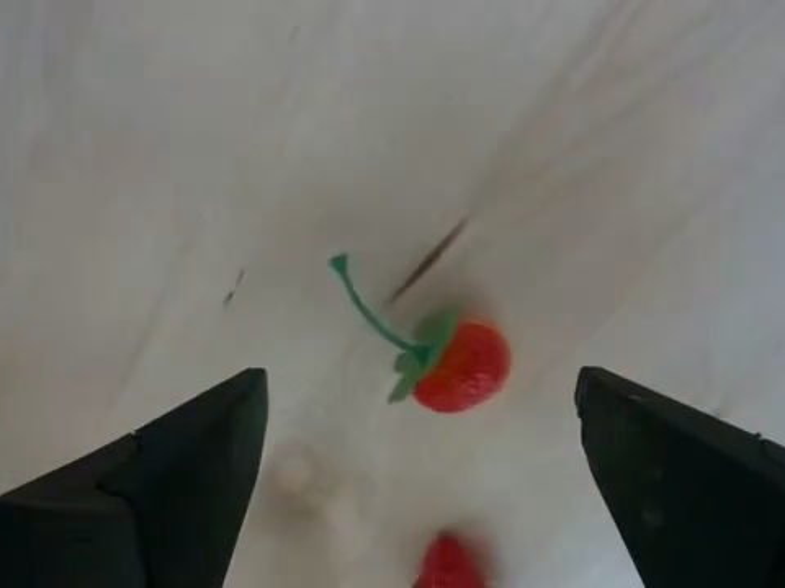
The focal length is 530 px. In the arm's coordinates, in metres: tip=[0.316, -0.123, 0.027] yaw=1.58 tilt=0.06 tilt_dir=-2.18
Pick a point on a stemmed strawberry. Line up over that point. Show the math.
Stemmed strawberry: pixel (457, 363)
Where the gripper would land: (402, 336)
Error right in the picture ≈ 0.014 m
Error up in the picture ≈ -0.004 m
Picture right, in the arm's axes = (cos(yaw), sin(yaw)) = (cos(1.58), sin(1.58)) = (-0.009, 1.000)
Picture up, in the arm's axes = (-sin(yaw), cos(yaw)) = (-1.000, -0.009)
Move = error right × picture right + error up × picture up = 0.014 × (-0.009, 1.000) + (-0.004) × (-1.000, -0.009) = (0.004, 0.014) m
Goal = tip + move = (0.316, -0.123) + (0.004, 0.014) = (0.320, -0.109) m
Distance to move = √(0.004² + 0.014²) = 0.015 m
Lined up to begin with (within 0.02 m)? 0.015 < 0.02, so yes
